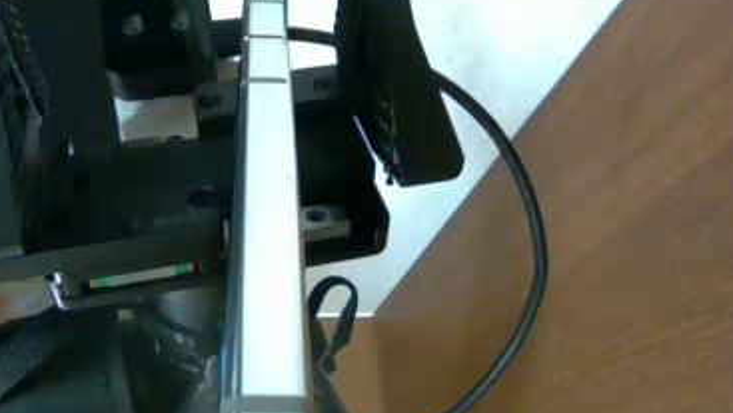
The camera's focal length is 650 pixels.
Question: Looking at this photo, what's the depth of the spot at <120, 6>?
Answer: 0.229 meters

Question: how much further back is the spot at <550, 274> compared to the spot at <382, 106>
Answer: 0.420 meters

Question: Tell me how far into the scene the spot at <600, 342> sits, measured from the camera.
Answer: 0.533 meters

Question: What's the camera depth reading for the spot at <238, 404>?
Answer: 0.068 meters

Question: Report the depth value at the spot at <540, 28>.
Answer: 0.529 meters

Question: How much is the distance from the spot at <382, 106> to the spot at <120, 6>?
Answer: 0.118 meters

